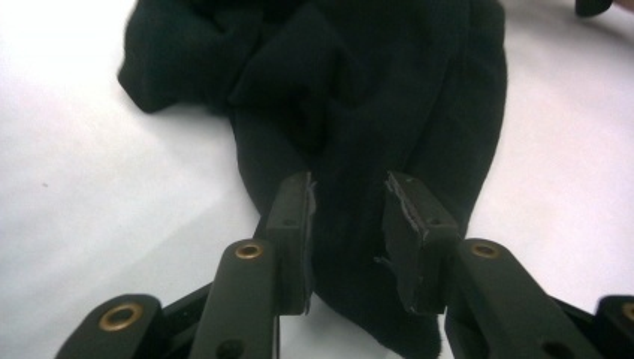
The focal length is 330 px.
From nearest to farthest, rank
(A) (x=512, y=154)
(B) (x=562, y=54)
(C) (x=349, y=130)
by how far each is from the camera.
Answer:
(C) (x=349, y=130) < (A) (x=512, y=154) < (B) (x=562, y=54)

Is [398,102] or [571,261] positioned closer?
[398,102]

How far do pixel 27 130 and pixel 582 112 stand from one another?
0.319 meters

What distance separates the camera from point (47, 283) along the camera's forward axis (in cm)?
11.6

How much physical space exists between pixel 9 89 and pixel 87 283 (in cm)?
11.2

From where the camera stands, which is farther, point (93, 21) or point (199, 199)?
point (93, 21)

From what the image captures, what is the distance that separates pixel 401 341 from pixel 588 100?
23.5 centimetres

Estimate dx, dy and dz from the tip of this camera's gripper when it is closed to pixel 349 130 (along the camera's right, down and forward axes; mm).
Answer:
(2, -26, 10)

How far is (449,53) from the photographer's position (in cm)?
15.2

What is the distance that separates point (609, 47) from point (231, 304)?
357 mm

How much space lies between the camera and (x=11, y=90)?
157 mm

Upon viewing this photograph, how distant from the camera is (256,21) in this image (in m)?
0.152

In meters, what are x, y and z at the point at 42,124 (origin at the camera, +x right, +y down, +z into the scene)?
(-0.128, -0.025, 0.150)

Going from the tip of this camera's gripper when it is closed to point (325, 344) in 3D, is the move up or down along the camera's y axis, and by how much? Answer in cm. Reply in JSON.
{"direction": "down", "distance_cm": 4.8}

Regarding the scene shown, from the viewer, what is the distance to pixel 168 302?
0.388 ft

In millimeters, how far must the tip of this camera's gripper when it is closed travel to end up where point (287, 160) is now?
28

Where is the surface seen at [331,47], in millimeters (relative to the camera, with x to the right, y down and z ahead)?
(6, -57, 139)

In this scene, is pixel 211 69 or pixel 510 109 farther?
pixel 510 109

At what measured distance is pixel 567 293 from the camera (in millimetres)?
145

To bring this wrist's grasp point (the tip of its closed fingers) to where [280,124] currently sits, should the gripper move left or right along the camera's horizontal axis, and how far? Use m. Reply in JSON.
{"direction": "left", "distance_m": 0.025}

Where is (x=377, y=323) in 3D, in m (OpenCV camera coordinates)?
(0.017, 0.042, 0.094)

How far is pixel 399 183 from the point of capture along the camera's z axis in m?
0.092

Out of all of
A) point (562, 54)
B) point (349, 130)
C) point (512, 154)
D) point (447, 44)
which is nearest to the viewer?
point (349, 130)

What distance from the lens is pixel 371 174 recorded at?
0.371 feet

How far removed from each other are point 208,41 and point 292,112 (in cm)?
4.6

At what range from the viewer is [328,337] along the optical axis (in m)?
0.105

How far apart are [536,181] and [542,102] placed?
71 millimetres
